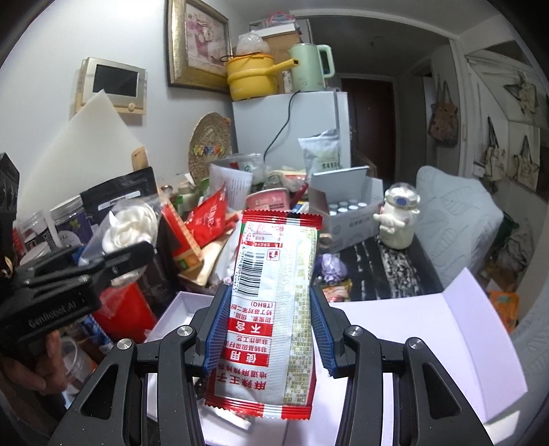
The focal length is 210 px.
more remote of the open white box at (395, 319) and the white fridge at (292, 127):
the white fridge
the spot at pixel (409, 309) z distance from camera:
237 mm
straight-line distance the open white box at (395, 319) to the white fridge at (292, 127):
818 mm
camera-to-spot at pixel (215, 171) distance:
501 mm
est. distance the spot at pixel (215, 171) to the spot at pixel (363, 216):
392 mm
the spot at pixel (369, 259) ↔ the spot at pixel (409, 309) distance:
241 mm
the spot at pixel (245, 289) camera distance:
121 mm
